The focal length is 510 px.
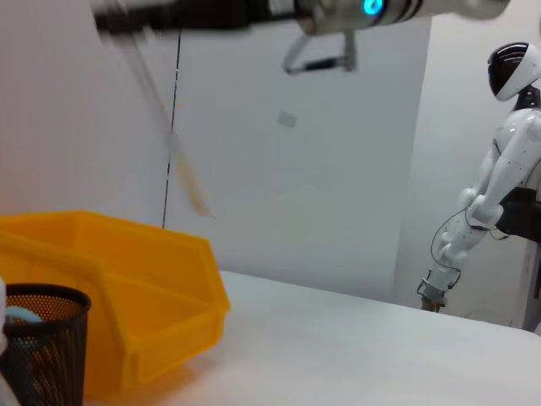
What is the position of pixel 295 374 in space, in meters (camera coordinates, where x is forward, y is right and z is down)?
(0.514, 0.030, 0.168)

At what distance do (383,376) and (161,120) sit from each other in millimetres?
532

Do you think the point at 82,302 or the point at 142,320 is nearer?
the point at 82,302

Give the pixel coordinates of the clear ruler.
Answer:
(173, 136)

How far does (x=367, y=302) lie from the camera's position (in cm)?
77.4

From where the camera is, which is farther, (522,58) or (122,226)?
(522,58)

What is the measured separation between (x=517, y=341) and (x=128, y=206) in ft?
1.888

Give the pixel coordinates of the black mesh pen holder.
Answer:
[38, 342]

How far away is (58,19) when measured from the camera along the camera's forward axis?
586mm

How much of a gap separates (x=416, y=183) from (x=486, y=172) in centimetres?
39.1

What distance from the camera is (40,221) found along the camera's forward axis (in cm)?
54.3

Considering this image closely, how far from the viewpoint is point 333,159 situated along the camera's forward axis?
82.5 centimetres

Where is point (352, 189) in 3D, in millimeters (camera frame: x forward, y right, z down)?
(823, 141, -24)

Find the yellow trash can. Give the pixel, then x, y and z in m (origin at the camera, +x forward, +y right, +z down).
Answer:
(128, 280), at (0.547, -0.145, 0.080)

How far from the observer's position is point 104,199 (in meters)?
0.720

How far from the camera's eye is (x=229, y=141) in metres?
0.858

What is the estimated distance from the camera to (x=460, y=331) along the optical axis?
69.0 centimetres

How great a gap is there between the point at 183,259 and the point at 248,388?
0.137 m

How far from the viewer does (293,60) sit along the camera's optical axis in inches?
32.43

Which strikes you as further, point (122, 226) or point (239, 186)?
point (239, 186)
